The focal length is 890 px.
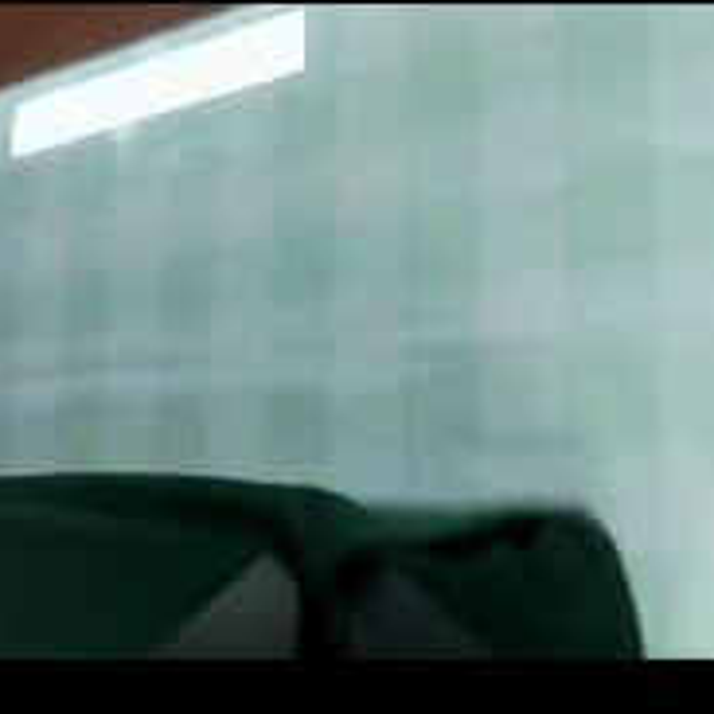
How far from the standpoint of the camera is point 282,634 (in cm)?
14.5

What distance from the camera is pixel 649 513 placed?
1.220 ft

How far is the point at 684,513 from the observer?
366mm

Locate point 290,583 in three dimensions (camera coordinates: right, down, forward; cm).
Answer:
(-1.2, 4.1, 16.2)

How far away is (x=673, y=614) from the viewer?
14.17 inches

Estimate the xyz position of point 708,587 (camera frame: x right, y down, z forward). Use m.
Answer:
(0.137, 0.090, 0.356)

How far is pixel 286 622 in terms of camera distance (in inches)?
5.93

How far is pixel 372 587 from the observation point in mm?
159

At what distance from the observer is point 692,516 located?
364 mm

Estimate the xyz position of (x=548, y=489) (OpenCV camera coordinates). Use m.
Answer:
(0.082, 0.057, 0.390)

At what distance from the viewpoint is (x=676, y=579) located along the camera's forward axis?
362 mm

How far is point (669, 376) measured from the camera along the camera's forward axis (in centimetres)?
37.8
